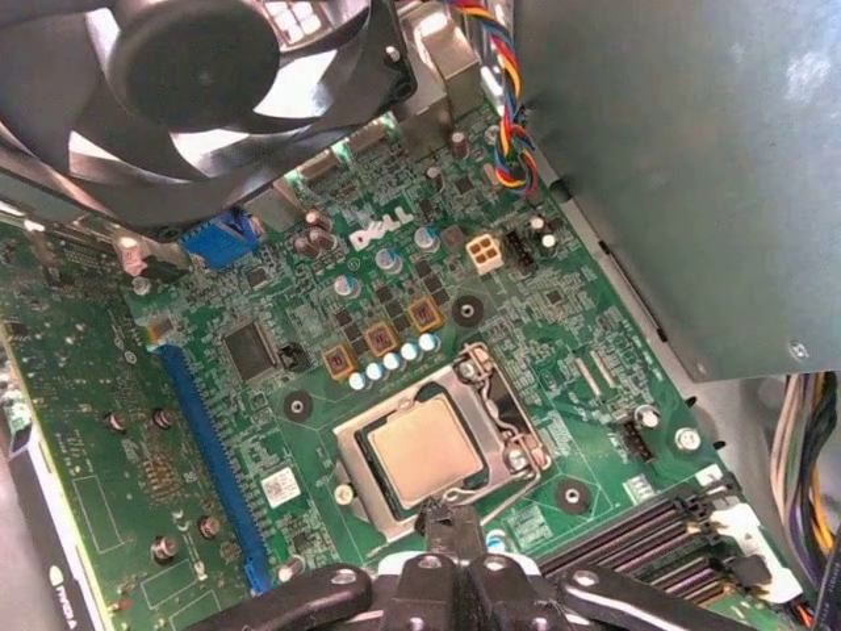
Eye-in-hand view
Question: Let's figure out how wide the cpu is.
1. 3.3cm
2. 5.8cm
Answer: 1. 3.3cm

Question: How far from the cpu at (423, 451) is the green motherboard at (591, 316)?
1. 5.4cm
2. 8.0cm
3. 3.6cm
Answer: 2. 8.0cm

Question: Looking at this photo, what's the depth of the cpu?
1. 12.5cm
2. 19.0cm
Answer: 2. 19.0cm

